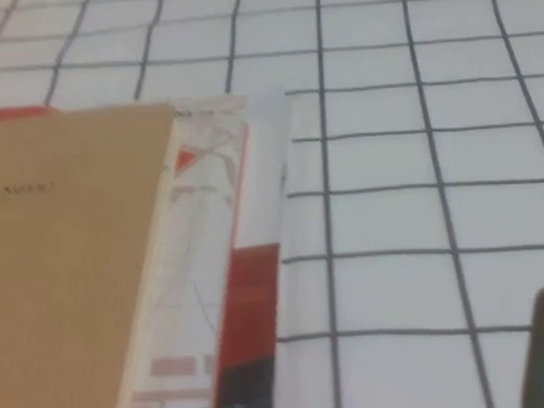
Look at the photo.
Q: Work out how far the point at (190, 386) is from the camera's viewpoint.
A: Along the camera's viewing axis, the point at (190, 386) is 10.5 in out.
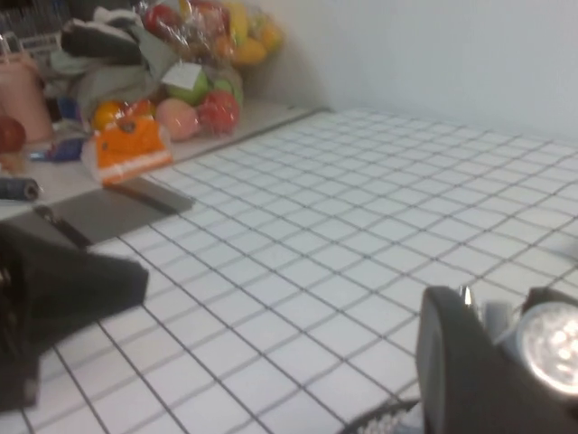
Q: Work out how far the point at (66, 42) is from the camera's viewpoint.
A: Along the camera's viewing axis, the point at (66, 42) is 40.8 in out.
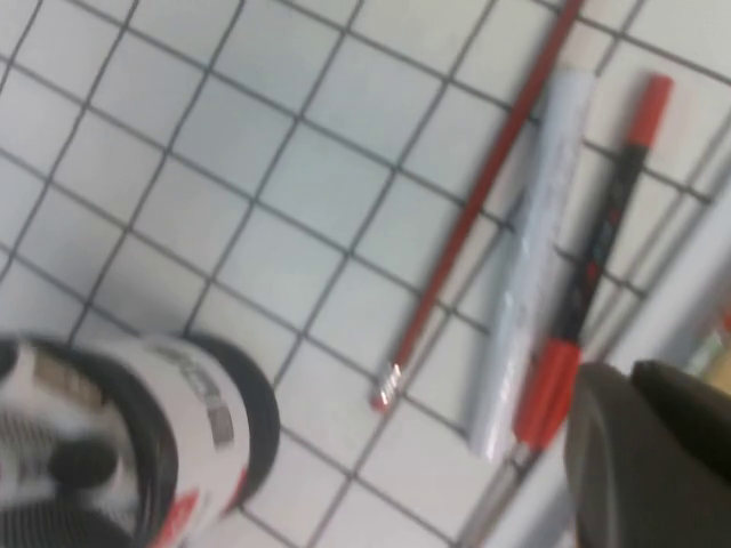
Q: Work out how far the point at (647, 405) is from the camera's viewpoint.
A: Along the camera's viewing axis, the point at (647, 405) is 3.9 in out.
